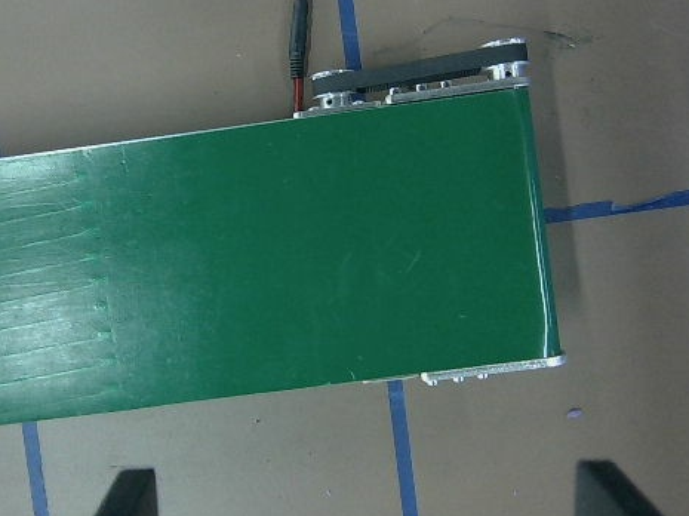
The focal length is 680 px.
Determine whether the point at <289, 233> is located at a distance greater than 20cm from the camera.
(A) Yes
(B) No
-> (A)
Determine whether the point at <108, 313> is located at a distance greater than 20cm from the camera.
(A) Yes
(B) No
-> (A)
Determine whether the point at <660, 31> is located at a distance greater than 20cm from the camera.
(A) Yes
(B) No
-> (A)
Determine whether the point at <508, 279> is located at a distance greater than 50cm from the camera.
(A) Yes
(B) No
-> (B)
